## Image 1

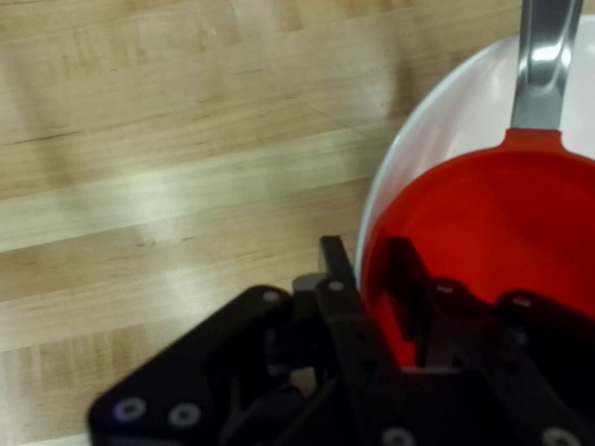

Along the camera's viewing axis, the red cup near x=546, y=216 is 174 millimeters out.
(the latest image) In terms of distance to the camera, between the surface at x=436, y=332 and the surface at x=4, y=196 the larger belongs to the surface at x=4, y=196.
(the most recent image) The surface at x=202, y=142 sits 237 millimeters from the camera.
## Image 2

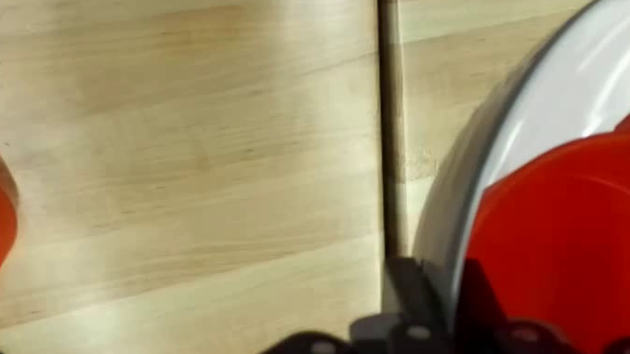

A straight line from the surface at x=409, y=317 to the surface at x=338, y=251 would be 383 millimeters long.
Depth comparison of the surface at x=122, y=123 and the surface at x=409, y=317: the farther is the surface at x=122, y=123.
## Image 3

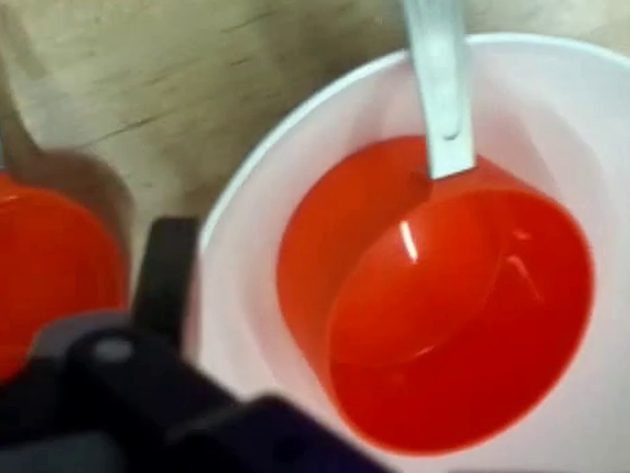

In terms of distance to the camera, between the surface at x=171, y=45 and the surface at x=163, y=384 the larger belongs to the surface at x=171, y=45.
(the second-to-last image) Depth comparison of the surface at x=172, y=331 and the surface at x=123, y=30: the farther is the surface at x=172, y=331.
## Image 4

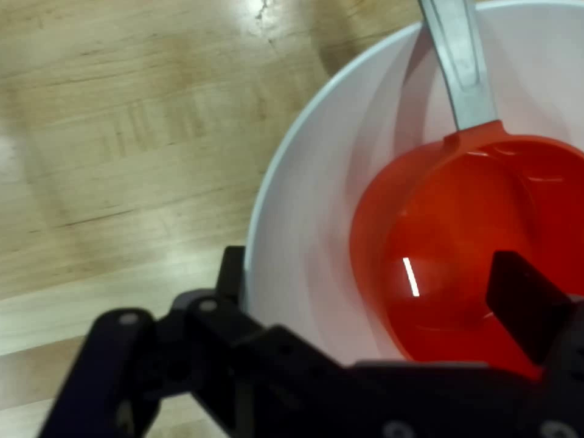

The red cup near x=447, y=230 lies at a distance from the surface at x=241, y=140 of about 105 millimeters.
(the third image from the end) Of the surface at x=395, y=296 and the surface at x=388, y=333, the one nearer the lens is the surface at x=388, y=333.
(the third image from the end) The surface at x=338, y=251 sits 514 millimeters from the camera.
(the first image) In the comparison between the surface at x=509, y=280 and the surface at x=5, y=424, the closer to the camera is the surface at x=509, y=280.
